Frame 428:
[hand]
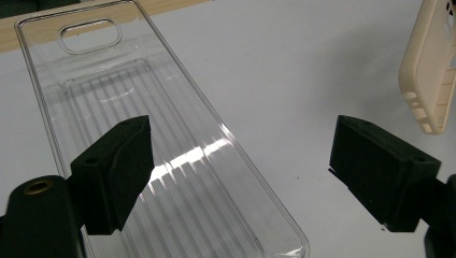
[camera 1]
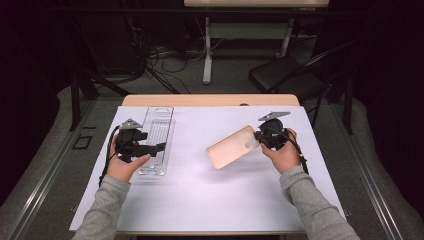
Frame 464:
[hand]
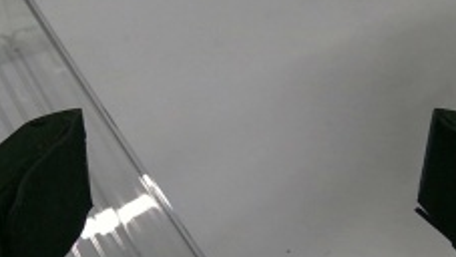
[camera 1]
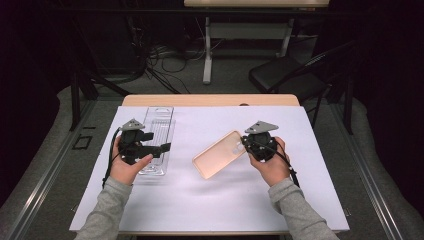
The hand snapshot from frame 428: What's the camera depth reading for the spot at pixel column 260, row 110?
In camera coordinates, the spot at pixel column 260, row 110 has a depth of 0.260 m.
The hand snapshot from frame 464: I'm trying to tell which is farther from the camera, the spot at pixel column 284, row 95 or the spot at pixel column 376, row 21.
Out of the spot at pixel column 284, row 95 and the spot at pixel column 376, row 21, the one further from the camera is the spot at pixel column 376, row 21.
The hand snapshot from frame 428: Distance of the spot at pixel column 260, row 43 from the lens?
The spot at pixel column 260, row 43 lies at roughly 0.320 m from the camera.
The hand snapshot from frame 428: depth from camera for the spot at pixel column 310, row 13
Measured from the camera, the spot at pixel column 310, row 13 is 0.375 m away.
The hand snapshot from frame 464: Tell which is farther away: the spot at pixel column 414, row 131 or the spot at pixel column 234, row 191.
From the camera's viewpoint, the farther of the spot at pixel column 414, row 131 and the spot at pixel column 234, row 191 is the spot at pixel column 414, row 131.
